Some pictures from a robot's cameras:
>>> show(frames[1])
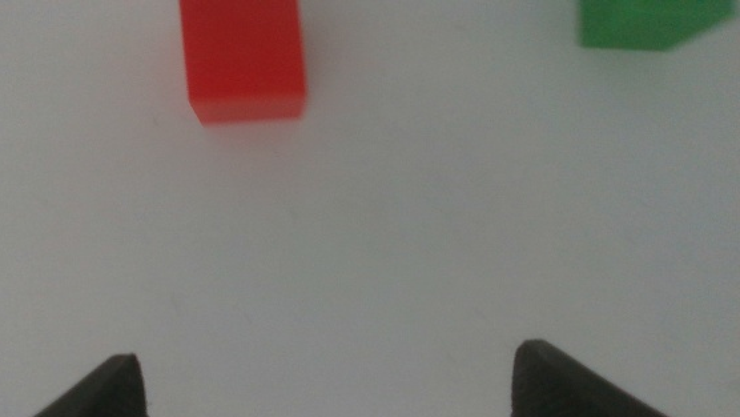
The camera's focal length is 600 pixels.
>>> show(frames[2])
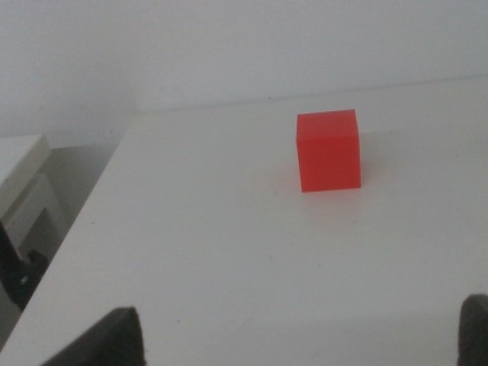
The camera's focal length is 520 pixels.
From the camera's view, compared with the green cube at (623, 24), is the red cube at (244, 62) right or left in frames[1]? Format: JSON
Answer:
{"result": "left"}
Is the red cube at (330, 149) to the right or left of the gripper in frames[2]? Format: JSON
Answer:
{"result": "right"}
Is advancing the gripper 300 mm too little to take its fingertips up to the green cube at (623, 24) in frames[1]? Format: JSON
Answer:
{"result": false}
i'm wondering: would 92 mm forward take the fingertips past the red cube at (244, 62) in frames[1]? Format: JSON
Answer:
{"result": false}
